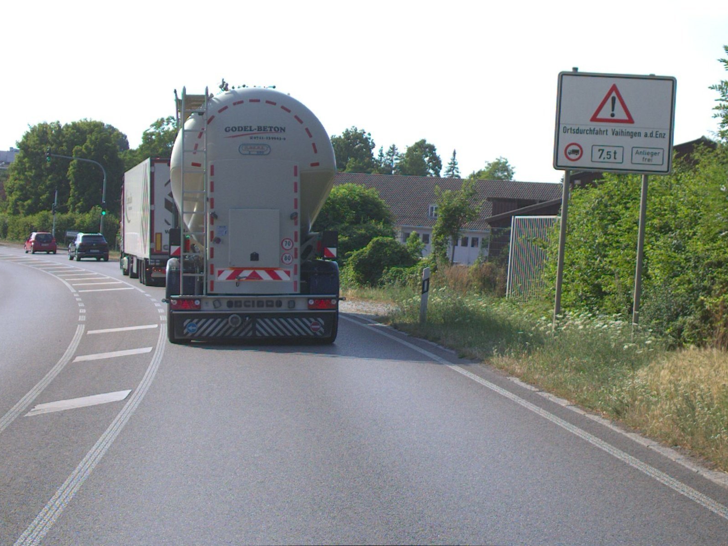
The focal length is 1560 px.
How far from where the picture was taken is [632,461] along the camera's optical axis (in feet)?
36.5

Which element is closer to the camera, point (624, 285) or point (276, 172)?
point (276, 172)

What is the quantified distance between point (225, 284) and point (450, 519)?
13.9 meters

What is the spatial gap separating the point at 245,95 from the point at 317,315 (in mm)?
3413

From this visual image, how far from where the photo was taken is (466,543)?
8.03 metres

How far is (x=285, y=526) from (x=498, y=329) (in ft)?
54.1

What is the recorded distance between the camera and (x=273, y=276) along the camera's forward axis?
22.4 metres

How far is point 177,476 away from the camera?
33.2ft

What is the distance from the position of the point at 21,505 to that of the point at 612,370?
865 cm

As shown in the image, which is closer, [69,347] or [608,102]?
[608,102]

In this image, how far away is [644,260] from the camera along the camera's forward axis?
25.0 metres

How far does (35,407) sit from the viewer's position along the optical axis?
47.0 ft

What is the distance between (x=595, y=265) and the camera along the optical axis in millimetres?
27893

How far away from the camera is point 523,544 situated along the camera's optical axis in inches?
316

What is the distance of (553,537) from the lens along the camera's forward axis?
825 cm

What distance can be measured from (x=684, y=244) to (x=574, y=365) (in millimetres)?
6504

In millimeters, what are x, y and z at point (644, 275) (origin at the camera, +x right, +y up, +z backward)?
(4555, -41, -25307)

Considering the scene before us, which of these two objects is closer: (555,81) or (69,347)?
(555,81)

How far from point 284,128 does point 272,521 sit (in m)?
14.5

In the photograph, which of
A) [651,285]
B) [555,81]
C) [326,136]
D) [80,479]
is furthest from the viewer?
[651,285]

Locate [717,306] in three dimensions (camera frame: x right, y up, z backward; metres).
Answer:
(5.04, -0.48, -22.22)

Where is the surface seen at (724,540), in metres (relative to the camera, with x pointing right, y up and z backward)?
(1.89, -1.39, -8.17)

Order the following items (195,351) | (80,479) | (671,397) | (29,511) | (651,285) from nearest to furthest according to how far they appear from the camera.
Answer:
1. (29,511)
2. (80,479)
3. (671,397)
4. (195,351)
5. (651,285)
